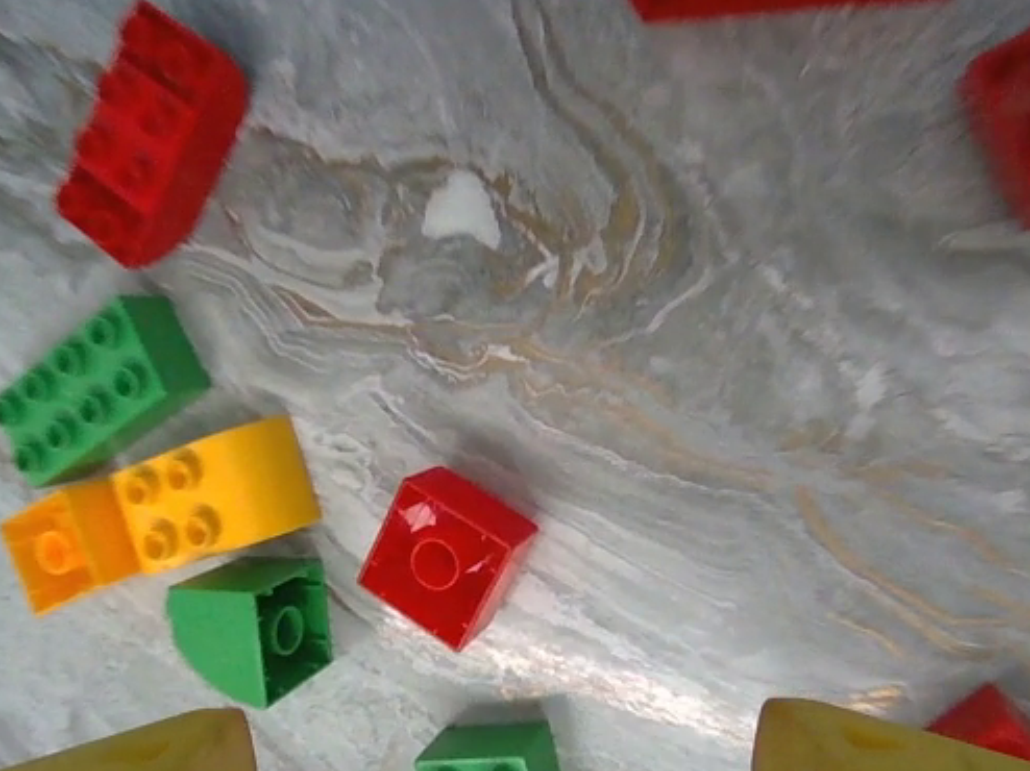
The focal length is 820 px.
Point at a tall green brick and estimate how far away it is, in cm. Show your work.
Pixel: (251, 624)
Edges: (182, 652), (327, 613)
Span in pixels = sqrt((327 - 182)^2 + (652 - 613)^2) = 150 px
True span: about 4.0 cm
Distance from the camera = focal length * true span / span in pixels = 820 * 4.0 / 150 = 21.9 cm
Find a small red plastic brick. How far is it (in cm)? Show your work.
Pixel: (449, 544)
Edges: (409, 616), (481, 490)
Span in pixels = sqrt((481 - 409)^2 + (616 - 490)^2) = 145 px
True span: about 3.5 cm
Distance from the camera = focal length * true span / span in pixels = 820 * 3.5 / 145 = 19.8 cm
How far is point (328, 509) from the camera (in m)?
0.231
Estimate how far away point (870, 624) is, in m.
0.182
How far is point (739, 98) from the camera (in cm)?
17.8
